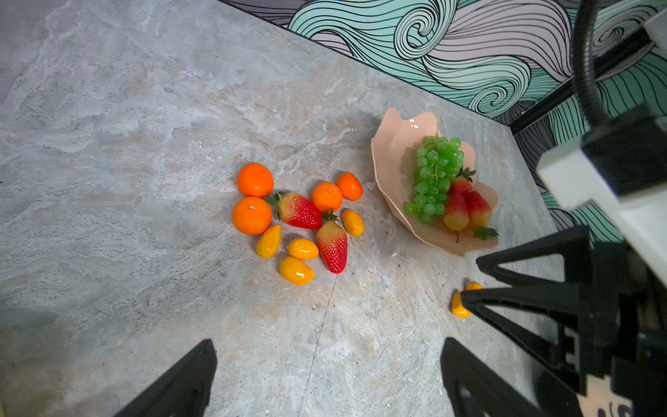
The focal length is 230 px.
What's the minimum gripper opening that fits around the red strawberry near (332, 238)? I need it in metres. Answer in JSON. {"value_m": 0.035}
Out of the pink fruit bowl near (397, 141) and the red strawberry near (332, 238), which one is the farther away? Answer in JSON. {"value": "pink fruit bowl"}
